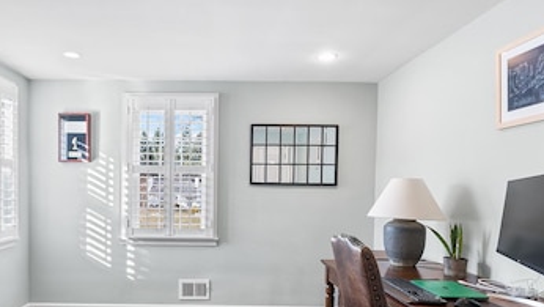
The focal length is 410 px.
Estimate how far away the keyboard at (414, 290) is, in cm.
194.1
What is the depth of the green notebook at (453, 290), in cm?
199.4
